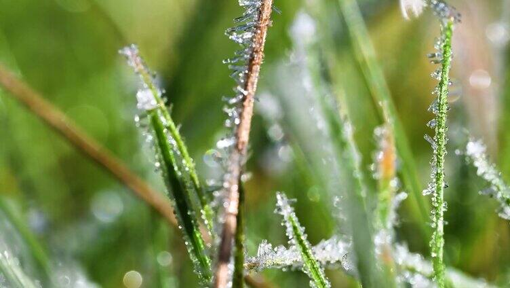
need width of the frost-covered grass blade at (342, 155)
About 4 mm

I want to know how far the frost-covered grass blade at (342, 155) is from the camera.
About 140 mm

